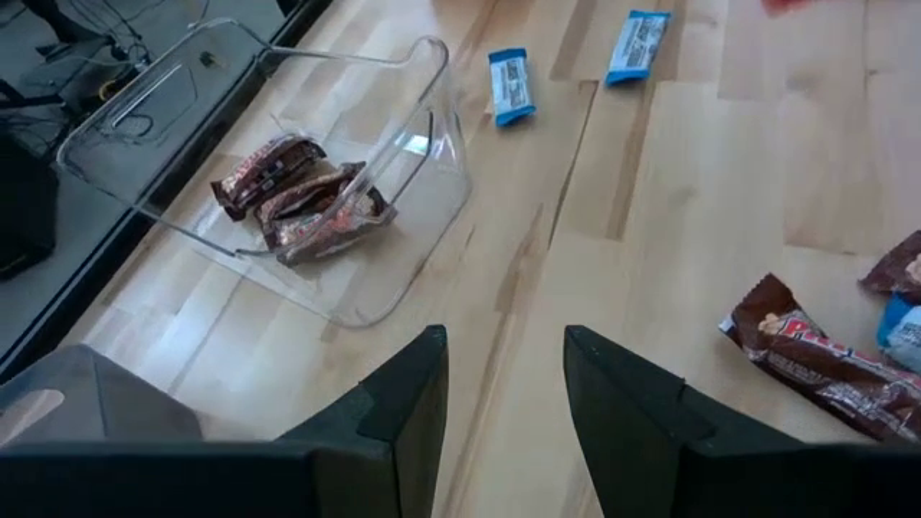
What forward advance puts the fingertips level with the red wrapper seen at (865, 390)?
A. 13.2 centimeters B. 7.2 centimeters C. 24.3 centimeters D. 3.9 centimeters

B. 7.2 centimeters

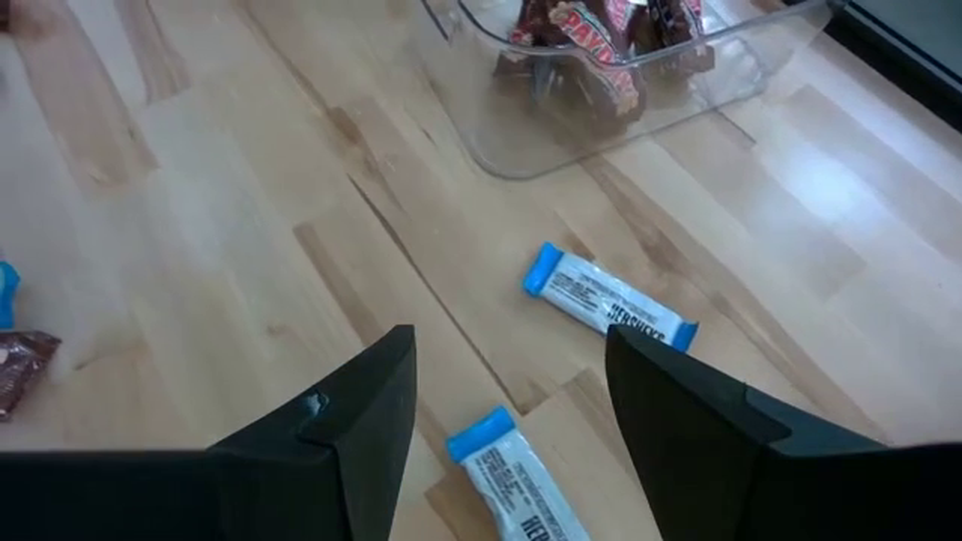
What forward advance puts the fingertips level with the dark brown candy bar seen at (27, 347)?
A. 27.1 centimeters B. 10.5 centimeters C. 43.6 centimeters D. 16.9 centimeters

B. 10.5 centimeters

